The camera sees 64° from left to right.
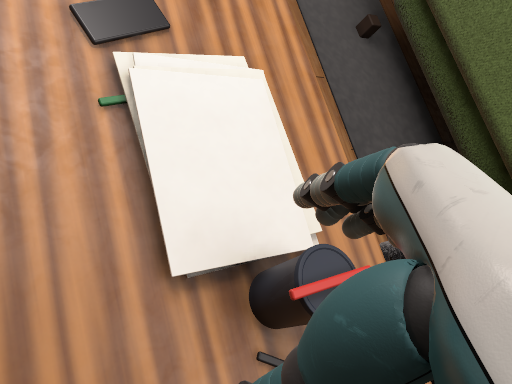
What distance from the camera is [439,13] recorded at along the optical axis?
6.014 ft

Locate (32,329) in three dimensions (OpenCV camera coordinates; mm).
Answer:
(-236, 145, 430)

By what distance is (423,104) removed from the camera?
2.430 metres

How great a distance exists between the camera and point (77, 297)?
0.462m

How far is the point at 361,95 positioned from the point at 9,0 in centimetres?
185.0

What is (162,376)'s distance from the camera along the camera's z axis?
1.562 feet

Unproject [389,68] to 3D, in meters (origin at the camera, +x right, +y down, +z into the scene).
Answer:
(0.783, -0.724, 2.388)

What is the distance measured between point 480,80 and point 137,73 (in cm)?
161.6

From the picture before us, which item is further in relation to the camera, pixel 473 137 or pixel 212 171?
pixel 473 137

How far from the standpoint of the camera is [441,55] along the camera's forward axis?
77.69 inches

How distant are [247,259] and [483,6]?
1690mm

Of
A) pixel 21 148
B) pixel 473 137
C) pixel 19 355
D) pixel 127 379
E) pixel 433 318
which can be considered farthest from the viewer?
pixel 473 137

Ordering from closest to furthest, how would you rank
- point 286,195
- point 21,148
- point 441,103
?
point 21,148 → point 286,195 → point 441,103

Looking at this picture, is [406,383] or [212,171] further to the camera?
[212,171]

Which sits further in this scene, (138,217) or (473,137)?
(473,137)

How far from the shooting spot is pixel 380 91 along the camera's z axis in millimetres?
2255

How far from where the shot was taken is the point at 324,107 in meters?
0.798

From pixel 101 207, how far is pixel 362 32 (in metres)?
2.198

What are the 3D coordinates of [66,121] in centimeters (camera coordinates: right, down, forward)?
(-24.7, -9.2, 53.1)

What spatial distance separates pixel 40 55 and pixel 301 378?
1.891 feet

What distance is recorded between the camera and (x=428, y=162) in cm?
11.8

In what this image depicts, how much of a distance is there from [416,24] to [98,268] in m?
2.079

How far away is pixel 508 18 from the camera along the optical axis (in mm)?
1598
